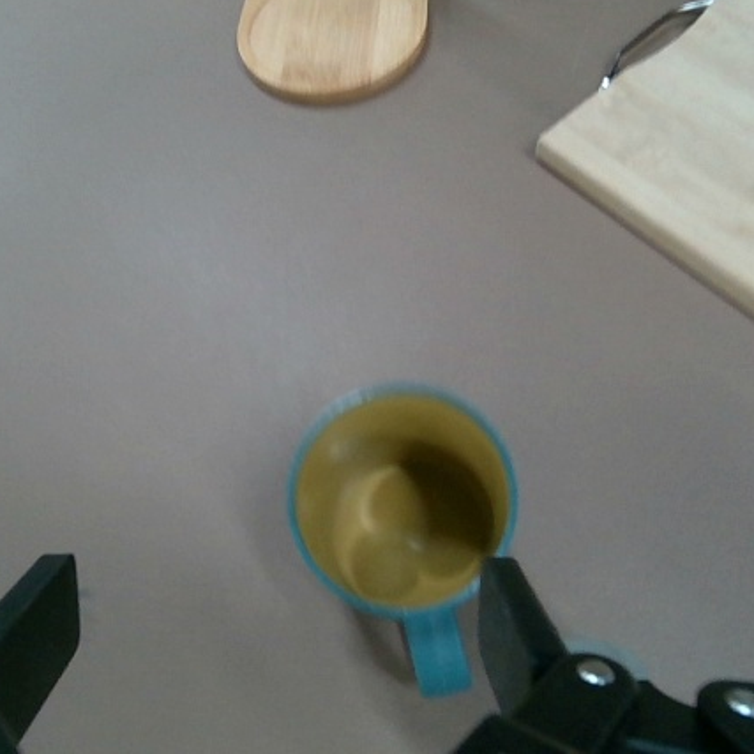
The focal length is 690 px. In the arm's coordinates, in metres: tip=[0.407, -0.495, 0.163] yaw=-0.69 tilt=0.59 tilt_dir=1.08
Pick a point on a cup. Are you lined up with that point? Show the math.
Cup: pixel (399, 481)
Spot straight below the gripper: (353, 644)
Gap right in the picture: about 0.026 m
Gap up in the picture: about 0.075 m
Picture right, in the arm's axes = (cos(yaw), sin(yaw)) = (cos(-0.69), sin(-0.69)) = (0.771, -0.637)
Picture up, in the arm's axes = (-sin(yaw), cos(yaw)) = (0.637, 0.771)
Move = gap right * picture right + gap up * picture up = 0.026 * (0.771, -0.637) + 0.075 * (0.637, 0.771) = (0.068, 0.041) m
Target = tip + move = (0.407, -0.495) + (0.068, 0.041) = (0.475, -0.454) m
Length of the move = sqrt(0.068^2 + 0.041^2) = 0.079 m
Lined up (within 0.02 m)? 0.079 >= 0.02, so no
